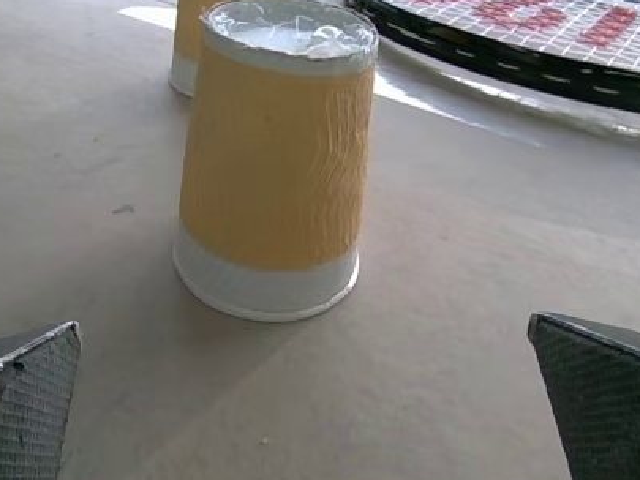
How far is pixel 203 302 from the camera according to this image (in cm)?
21.4

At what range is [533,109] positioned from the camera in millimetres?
395

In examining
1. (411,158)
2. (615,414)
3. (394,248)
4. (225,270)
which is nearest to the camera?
(615,414)

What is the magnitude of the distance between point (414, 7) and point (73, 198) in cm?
32.5

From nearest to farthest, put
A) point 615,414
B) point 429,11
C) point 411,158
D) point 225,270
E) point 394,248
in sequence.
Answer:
1. point 615,414
2. point 225,270
3. point 394,248
4. point 411,158
5. point 429,11

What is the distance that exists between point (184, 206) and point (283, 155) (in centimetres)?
4.5

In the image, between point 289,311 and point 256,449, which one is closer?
point 256,449

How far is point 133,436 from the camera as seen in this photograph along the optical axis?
6.48 inches

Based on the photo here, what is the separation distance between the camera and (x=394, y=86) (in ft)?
1.300

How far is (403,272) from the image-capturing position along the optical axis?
245 millimetres

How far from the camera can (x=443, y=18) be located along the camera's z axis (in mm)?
465

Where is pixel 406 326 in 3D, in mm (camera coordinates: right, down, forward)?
(30, 30, 220)

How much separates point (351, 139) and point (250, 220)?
0.040 metres

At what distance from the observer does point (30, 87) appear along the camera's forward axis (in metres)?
0.325

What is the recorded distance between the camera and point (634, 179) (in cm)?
34.0

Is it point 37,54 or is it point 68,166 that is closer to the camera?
point 68,166

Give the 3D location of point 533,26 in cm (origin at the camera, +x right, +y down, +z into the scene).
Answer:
(15.3, -15.5, 47.9)

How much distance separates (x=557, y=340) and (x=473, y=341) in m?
0.122

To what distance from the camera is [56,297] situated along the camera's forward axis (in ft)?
0.664

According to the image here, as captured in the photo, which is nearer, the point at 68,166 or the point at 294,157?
the point at 294,157

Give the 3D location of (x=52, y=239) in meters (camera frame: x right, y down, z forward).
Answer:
(-0.101, 0.000, 0.226)

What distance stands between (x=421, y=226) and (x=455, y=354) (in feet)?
0.245

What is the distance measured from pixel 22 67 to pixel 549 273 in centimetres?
29.8
